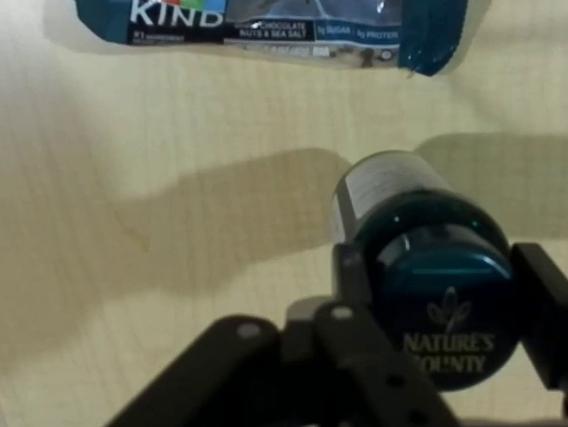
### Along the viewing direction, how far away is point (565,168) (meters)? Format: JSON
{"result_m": 0.295}

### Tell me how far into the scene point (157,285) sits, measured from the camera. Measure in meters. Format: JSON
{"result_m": 0.333}

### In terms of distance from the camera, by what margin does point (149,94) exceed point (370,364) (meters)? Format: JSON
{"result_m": 0.198}

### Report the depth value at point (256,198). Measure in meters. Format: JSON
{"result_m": 0.312}

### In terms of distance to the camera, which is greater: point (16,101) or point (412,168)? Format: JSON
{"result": "point (16,101)"}

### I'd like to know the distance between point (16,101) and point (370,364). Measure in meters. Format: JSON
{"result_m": 0.258}

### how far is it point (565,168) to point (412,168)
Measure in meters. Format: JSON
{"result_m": 0.128}

